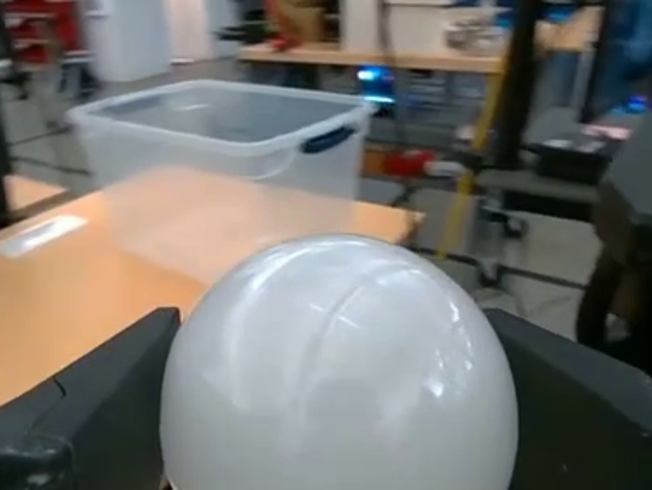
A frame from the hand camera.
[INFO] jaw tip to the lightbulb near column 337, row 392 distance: 26 mm
